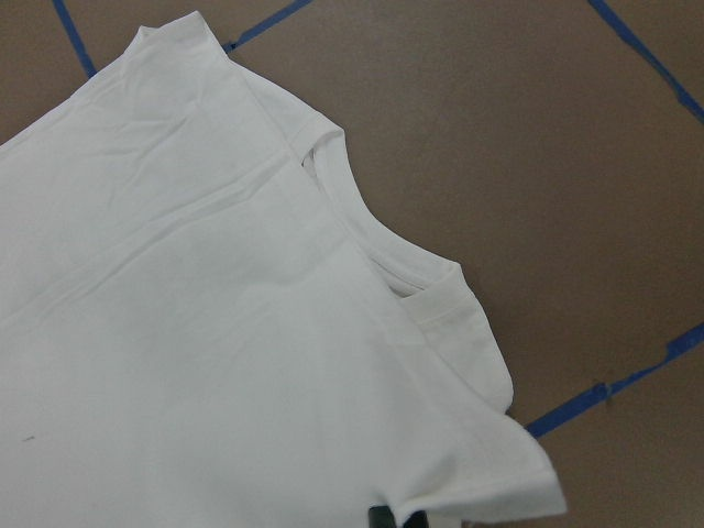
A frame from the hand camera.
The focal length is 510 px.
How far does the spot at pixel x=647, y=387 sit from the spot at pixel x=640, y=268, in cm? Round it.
They're about 8 cm apart.
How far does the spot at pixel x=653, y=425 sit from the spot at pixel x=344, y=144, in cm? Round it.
They're about 29 cm apart.
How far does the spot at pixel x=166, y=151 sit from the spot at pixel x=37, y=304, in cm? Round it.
They're about 16 cm apart.
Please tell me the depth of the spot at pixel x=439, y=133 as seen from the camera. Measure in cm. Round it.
Around 40 cm.
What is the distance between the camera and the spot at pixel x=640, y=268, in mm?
Somewhere near 347 mm.
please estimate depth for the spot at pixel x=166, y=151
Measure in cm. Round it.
The camera is 43 cm from the spot at pixel x=166, y=151.
